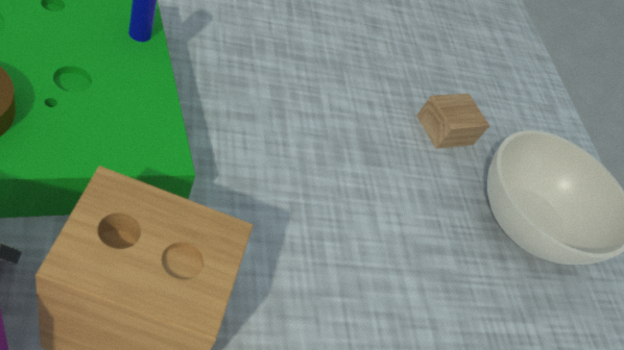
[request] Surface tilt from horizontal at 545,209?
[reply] 1 deg
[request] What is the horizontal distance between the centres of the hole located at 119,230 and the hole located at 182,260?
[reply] 2.8 centimetres
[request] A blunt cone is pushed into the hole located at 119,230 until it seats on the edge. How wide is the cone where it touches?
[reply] 1.7 centimetres
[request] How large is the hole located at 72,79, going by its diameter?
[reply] 2.0 centimetres
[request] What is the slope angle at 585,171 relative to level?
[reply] 74 deg
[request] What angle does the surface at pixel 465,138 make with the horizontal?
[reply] 90 deg
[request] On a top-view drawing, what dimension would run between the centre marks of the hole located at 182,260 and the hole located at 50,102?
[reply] 12.9 centimetres
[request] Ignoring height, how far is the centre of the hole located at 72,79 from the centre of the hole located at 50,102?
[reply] 2.2 centimetres
